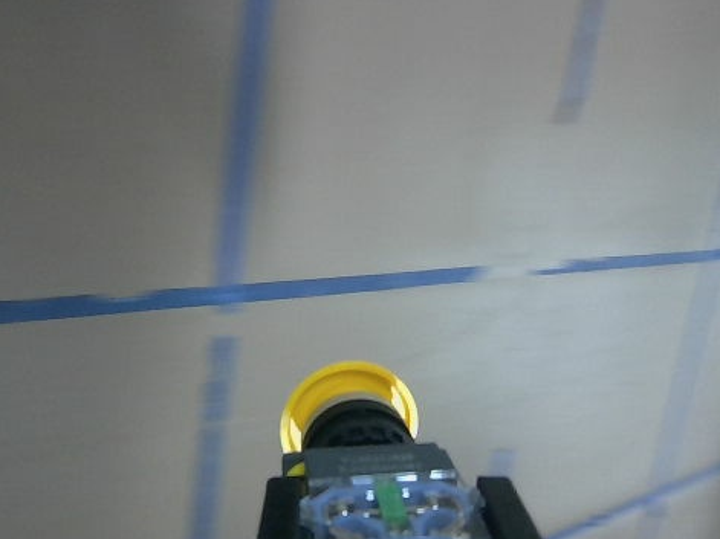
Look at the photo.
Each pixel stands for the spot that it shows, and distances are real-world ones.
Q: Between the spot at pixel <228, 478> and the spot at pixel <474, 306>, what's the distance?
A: 20.2 centimeters
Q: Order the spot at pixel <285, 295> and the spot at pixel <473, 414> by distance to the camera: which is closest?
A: the spot at pixel <285, 295>
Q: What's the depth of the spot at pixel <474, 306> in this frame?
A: 49.0 centimeters
